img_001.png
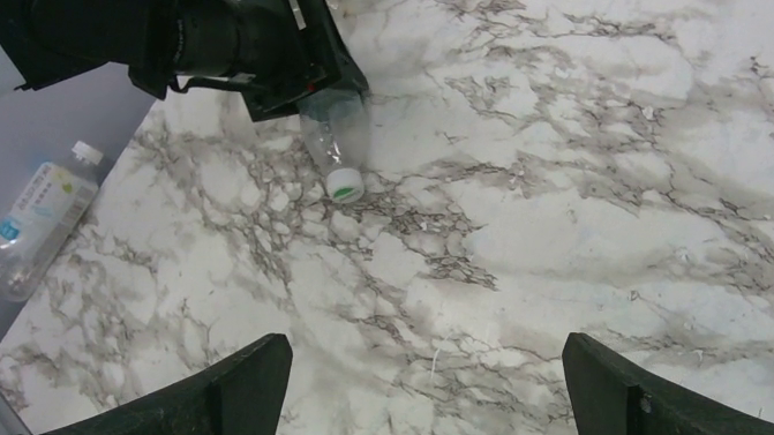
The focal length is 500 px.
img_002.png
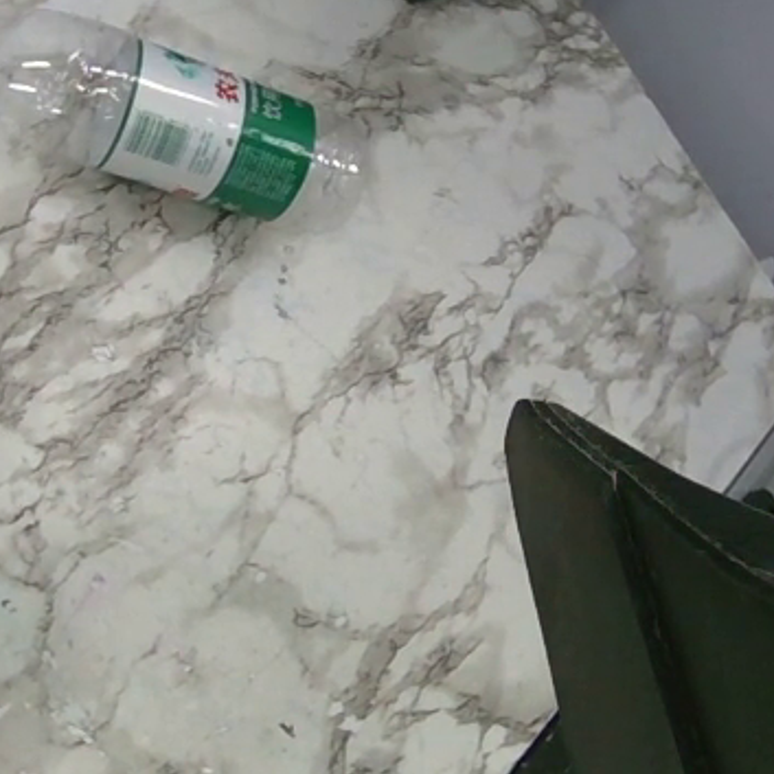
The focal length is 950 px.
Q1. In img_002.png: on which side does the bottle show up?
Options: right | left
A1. left

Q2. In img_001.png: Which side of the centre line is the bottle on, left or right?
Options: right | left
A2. left

